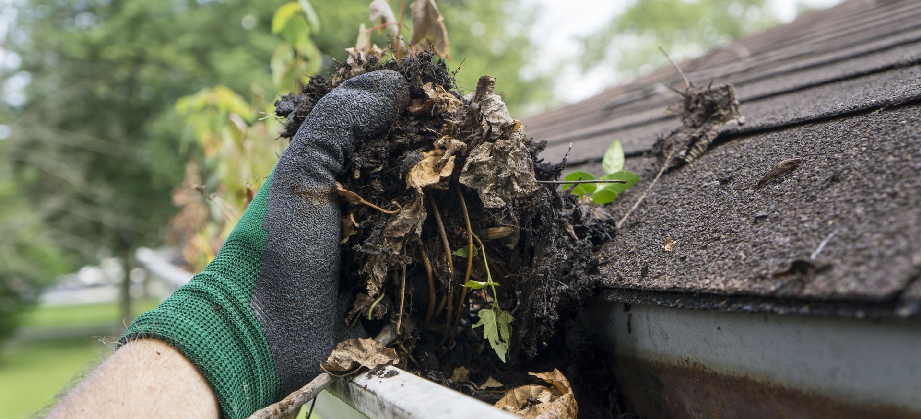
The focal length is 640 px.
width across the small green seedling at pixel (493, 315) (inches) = 1
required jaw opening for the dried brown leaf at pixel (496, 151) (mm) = 33
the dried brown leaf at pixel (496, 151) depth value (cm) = 34
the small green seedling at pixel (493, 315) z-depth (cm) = 35
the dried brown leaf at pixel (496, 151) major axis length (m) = 0.07
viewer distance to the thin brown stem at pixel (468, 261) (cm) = 35
